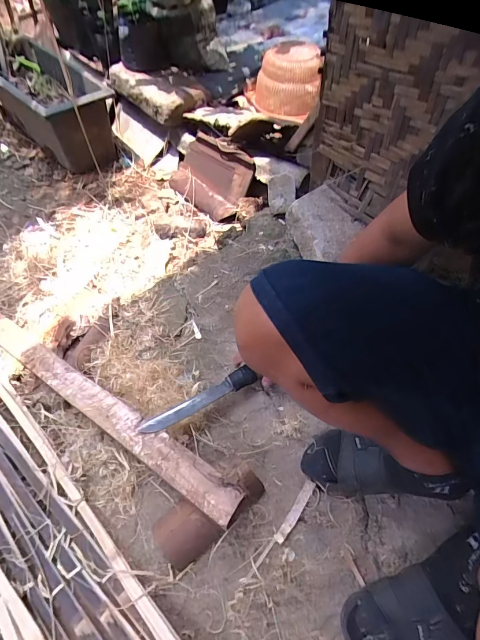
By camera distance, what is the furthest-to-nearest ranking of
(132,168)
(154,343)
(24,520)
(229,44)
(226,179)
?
(229,44) > (132,168) > (226,179) > (154,343) > (24,520)

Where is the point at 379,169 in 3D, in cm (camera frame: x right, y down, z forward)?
(30.2, -32.5, 79.2)

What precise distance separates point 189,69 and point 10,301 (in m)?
0.948

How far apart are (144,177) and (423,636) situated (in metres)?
1.334

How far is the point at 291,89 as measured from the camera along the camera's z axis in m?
1.109

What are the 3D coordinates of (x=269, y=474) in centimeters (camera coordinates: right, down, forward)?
(5.1, 27.0, 64.1)

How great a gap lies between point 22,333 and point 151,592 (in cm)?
62.2

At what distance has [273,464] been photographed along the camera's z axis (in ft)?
2.131

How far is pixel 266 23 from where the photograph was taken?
5.504 ft

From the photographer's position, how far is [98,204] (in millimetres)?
1170

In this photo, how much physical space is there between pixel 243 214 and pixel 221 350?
18.28 inches

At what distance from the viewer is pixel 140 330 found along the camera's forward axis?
839 mm

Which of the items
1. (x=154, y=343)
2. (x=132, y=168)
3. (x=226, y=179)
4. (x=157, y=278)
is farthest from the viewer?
(x=132, y=168)

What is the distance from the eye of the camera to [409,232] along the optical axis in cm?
41.9

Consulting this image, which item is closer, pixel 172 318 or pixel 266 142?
pixel 172 318

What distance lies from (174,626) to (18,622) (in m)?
0.230

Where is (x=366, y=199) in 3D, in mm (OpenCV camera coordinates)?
(289, -276, 839)

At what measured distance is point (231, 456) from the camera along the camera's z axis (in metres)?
0.627

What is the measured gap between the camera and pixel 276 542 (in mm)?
578

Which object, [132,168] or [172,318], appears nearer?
[172,318]

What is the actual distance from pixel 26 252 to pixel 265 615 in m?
1.036

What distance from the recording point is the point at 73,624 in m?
0.532

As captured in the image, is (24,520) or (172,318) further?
(172,318)
